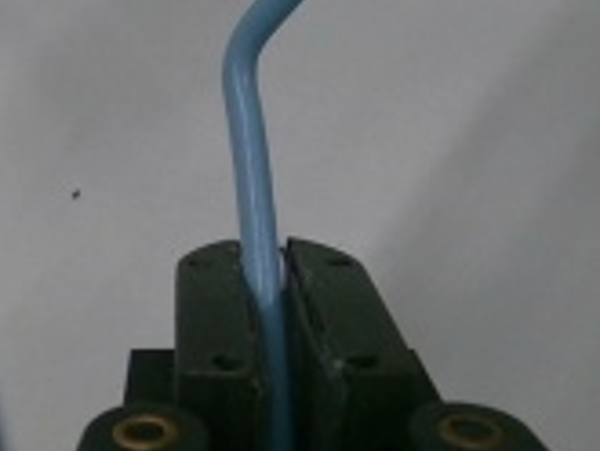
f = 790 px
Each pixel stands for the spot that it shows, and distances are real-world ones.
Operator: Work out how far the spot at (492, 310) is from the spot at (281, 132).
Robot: 6 cm
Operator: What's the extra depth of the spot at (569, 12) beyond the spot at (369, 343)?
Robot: 10 cm
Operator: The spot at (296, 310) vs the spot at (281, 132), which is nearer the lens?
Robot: the spot at (296, 310)
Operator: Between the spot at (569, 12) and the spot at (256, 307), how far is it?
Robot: 12 cm
